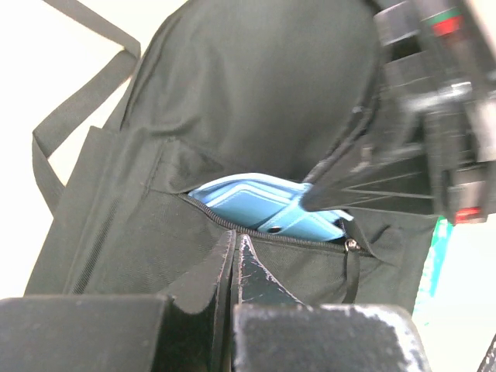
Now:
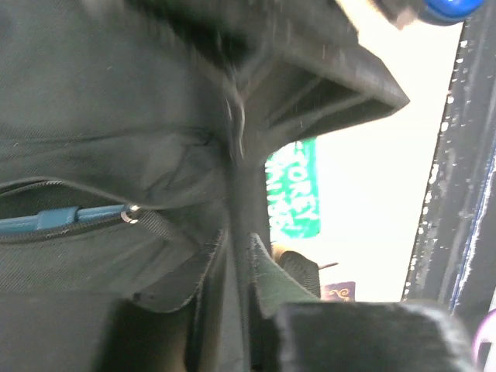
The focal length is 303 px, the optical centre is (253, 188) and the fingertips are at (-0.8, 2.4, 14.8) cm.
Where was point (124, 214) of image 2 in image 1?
[346, 243]
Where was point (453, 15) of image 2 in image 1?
out of view
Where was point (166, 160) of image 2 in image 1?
[371, 225]
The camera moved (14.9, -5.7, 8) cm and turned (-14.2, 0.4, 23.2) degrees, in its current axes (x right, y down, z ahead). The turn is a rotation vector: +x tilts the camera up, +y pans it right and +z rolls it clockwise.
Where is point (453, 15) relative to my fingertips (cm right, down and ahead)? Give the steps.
Match in image 1: out of view, so can't triangulate
Depth ≈ 22.3 cm
Right of the camera ≈ 15.0 cm
Down from the camera ≈ -12.9 cm
From the fingertips = (right, down, depth) - fingertips = (15.0, -12.9, 22.3) - (-0.8, 2.4, 14.8) = (15.8, -15.3, 7.5) cm
Is that point where the fingertips would close? no
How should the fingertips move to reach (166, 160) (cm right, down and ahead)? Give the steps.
Match in image 1: (371, 225)
Lens distortion: small
Without the rotation = (371, 225) rotated by (14.2, -0.4, -23.2) degrees = (361, 101)
Disparity in x = 361 - 166 = 195 px
Pixels from centre = 361 - 253 = 108 px
Depth = (focal length × move right - pixels from centre × move ahead) / disparity = (303 × 14.9 - 108 × 8) / 195 = (4514.7 - 864) / 195 = 3650.7 / 195 = 18.7 cm
Right of the camera = (x - centre x) × depth / focal length = (166 - 253) × 18.7 / 303 = -5.4 cm
Down from the camera = (y - centre y) × depth / focal length = (160 - 188) × 18.7 / 303 = -1.7 cm
From the fingertips = (right, down, depth) - fingertips = (-5.4, -1.7, 18.7) - (-0.8, 2.4, 14.8) = (-4.6, -4.1, 3.9) cm
Is that point where the fingertips would close? no
